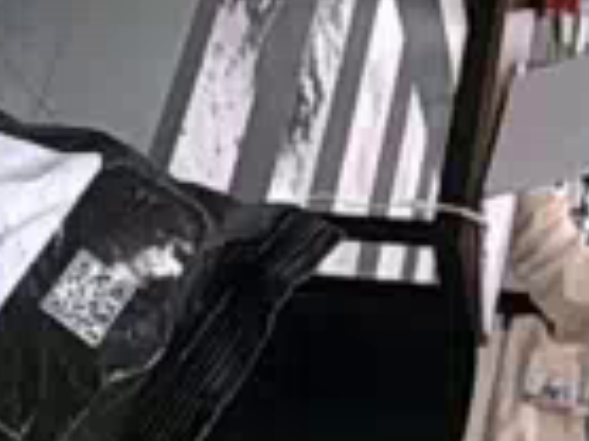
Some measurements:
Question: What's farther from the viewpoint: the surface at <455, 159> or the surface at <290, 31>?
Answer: The surface at <290, 31>, it's more distant.

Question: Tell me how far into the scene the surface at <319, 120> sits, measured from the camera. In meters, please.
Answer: Its depth is about 3.80 m.

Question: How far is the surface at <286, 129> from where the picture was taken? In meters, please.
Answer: I'd estimate 3.43 m.

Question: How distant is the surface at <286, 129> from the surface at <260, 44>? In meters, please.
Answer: Approximately 0.40 m.

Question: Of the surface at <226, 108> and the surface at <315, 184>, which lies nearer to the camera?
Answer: That's the surface at <226, 108>.

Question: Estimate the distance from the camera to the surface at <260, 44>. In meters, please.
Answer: The surface at <260, 44> sits about 3.14 m away.

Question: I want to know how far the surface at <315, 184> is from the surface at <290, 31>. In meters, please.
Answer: That's roughly 0.68 m.

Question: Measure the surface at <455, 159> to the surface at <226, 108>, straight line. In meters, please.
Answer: About 1.60 m.

